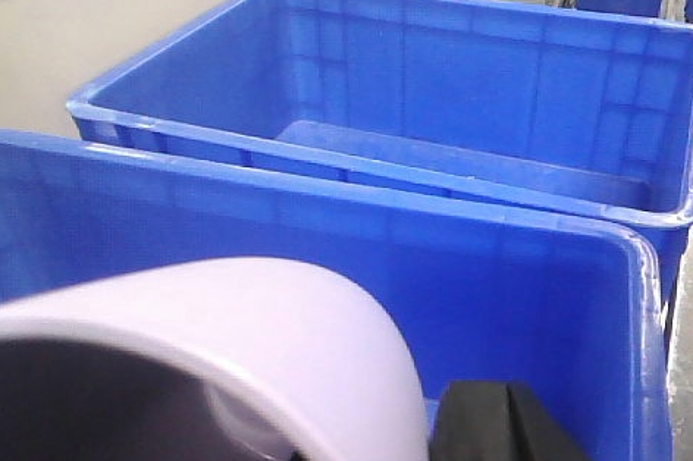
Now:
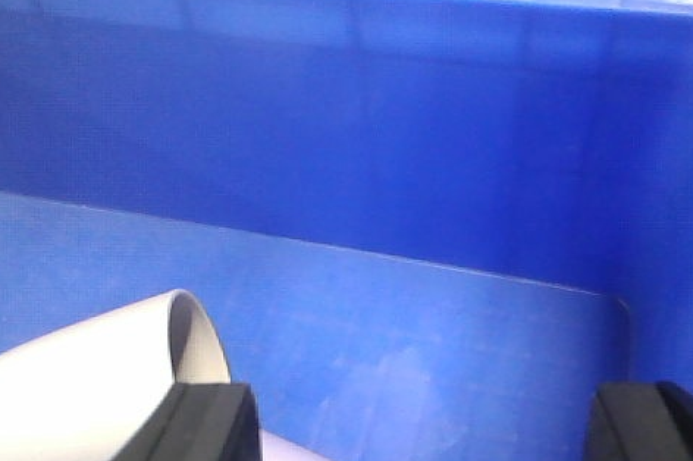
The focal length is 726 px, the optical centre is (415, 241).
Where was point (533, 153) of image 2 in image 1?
[503, 318]
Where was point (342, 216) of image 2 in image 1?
hidden
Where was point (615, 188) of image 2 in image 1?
[560, 346]
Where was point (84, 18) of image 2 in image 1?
[204, 212]
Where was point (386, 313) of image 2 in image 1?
hidden
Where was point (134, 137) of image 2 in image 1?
hidden
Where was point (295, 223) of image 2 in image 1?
hidden
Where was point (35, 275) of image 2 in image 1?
hidden
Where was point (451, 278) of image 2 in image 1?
hidden
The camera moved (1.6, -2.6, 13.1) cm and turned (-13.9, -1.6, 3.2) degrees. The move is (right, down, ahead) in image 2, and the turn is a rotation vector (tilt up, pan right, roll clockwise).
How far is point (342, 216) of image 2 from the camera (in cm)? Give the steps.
Match in image 1: hidden, so can't triangulate
Depth ≈ 36.1 cm
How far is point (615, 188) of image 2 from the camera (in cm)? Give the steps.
Match in image 1: (560, 346)
Lens distortion: small
Without the rotation = (560, 346) rotated by (13.9, 1.6, -3.2) degrees = (581, 160)
Parallax in x = 581 − 615 = -34 px
Pixels from centre = 581 − 415 = 166 px
Depth = (focal length × move right − pixels from centre × move ahead) ÷ parallax = (726 × 1.6 − 166 × 13.1) ÷ (-34) = (1161.6 − 2174.6) ÷ (-34) = -1013 ÷ (-34) = 29.8 cm
